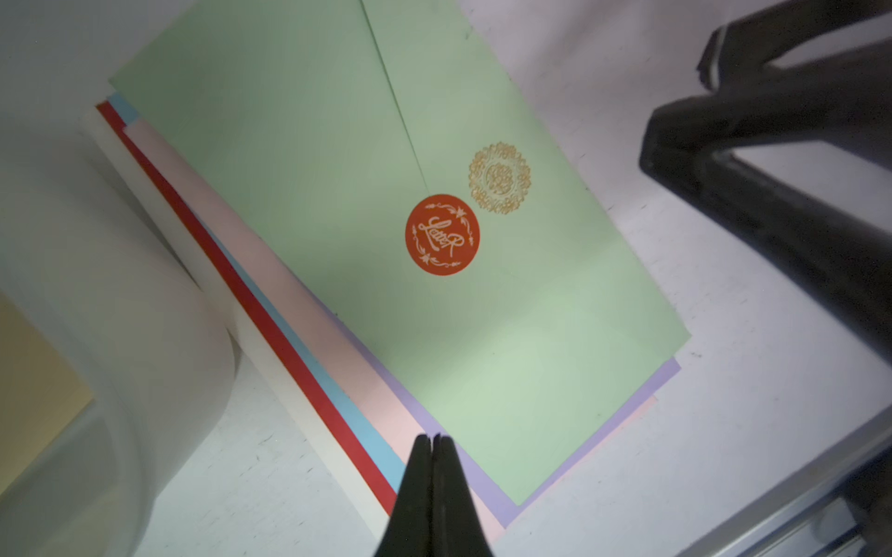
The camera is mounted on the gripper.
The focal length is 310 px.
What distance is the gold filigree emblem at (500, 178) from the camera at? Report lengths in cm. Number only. 13.2
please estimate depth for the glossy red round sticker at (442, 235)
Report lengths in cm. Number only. 13.4
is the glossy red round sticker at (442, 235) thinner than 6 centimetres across Yes.
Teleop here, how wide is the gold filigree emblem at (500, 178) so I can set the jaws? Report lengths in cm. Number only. 2.7
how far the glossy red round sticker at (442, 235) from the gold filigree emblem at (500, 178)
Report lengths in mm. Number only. 33
